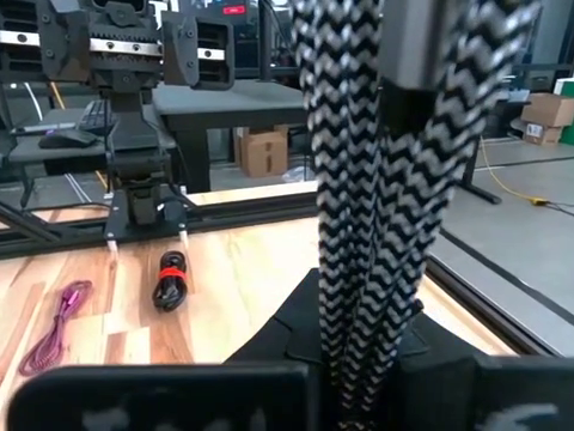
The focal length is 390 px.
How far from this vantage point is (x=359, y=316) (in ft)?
0.208

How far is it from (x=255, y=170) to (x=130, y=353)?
2900 mm

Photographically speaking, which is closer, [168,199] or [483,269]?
[168,199]

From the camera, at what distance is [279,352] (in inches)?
2.41

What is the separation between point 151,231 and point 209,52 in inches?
13.44

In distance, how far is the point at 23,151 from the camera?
0.862 meters

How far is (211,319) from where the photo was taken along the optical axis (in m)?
0.449

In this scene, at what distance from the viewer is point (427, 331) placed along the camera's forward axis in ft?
0.219

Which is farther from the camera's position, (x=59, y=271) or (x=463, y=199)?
(x=463, y=199)

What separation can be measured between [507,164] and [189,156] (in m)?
3.592

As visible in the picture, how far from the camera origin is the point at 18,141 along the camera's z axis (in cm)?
91.4

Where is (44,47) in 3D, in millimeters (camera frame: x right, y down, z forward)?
(-183, -127, 295)

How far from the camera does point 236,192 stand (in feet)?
2.629

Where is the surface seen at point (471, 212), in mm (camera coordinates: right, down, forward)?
(1317, -21, 2703)

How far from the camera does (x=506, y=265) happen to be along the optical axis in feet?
6.865

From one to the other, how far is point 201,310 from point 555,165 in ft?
13.623

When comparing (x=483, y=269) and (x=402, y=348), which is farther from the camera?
(x=483, y=269)
